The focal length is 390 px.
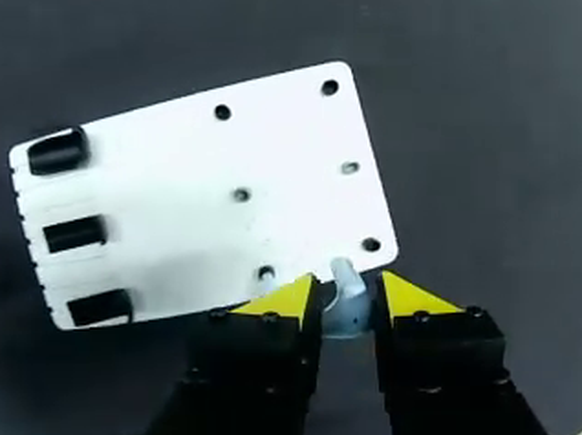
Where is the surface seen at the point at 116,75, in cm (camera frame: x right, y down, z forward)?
(-14.2, -10.2, 26.9)

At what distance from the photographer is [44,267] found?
0.922 ft

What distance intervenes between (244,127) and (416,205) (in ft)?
0.47

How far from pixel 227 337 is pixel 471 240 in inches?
10.33

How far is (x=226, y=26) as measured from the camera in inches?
10.55

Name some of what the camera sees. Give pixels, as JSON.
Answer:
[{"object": "earbud", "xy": [337, 291]}]

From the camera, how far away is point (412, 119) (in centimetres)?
28.2

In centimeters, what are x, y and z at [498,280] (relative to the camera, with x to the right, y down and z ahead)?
(17.6, 6.2, 30.1)

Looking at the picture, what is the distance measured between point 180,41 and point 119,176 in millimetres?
112

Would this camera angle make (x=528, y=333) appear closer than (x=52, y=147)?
No

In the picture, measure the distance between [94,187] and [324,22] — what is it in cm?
22.1

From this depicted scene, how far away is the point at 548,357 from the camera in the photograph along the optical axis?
314 millimetres

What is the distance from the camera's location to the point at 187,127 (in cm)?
27.2

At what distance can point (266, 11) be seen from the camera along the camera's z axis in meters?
0.27

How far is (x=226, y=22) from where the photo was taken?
0.27m

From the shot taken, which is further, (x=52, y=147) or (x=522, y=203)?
(x=522, y=203)

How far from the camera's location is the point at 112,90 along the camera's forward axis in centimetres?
27.0
